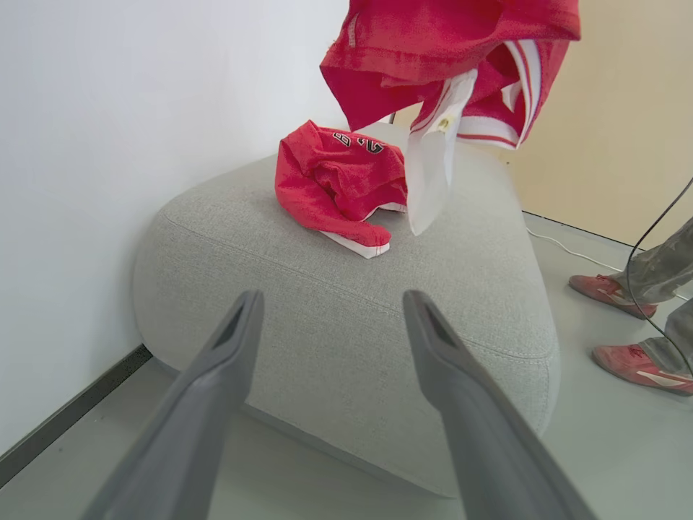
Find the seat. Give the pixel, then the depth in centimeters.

<349, 311>, 38.4 centimeters

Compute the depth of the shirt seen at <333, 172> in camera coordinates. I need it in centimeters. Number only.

40.6

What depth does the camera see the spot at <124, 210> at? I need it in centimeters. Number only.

46.6

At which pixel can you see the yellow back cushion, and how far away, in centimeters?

no yellow back cushion in this image

